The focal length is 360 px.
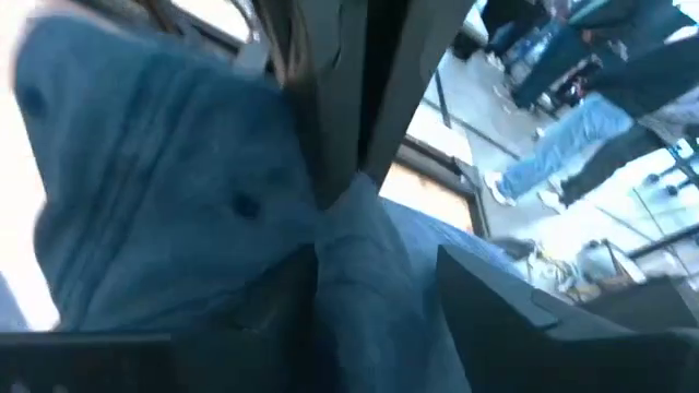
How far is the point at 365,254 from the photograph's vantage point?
0.092 m

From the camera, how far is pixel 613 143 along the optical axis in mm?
2618

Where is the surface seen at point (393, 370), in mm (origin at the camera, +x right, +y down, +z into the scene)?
(12, 43, 87)

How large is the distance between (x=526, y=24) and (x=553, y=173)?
84.47 inches

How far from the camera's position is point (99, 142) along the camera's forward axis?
0.089m

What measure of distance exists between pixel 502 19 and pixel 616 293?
117.66 inches

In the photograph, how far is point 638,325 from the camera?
1753 mm

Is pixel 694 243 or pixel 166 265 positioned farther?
pixel 694 243

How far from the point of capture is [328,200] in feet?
0.305

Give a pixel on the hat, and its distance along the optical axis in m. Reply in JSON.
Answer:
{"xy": [143, 187], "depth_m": 0.092}

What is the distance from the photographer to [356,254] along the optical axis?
9.2cm

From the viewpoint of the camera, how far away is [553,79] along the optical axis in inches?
136.38

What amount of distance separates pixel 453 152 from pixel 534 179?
204.2cm

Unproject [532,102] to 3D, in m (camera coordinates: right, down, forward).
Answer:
(1.974, -1.028, 3.719)

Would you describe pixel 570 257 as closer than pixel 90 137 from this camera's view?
No

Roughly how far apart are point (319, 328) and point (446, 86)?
329.6 centimetres

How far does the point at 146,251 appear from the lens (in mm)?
93

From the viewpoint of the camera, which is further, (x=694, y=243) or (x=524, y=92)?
(x=524, y=92)
